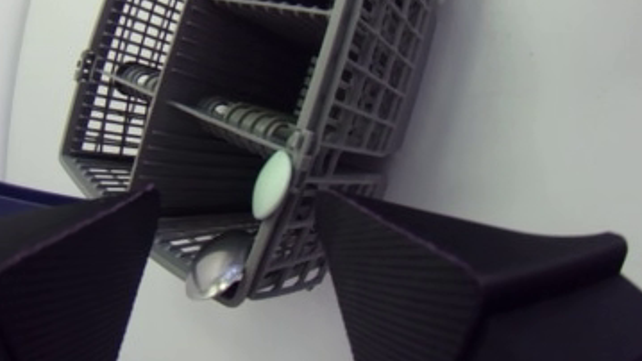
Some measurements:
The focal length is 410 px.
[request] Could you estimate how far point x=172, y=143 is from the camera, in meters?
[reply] ~0.177 metres
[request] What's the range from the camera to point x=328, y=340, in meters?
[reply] ~0.250 metres
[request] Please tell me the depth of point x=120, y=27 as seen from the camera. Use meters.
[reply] ~0.198 metres
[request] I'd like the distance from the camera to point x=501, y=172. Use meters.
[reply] ~0.206 metres
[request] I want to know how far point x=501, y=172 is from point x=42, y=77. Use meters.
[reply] ~0.554 metres
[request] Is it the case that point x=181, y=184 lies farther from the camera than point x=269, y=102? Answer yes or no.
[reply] No
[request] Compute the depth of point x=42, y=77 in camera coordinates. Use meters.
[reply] ~0.449 metres
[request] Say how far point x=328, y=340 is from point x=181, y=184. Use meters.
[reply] ~0.139 metres
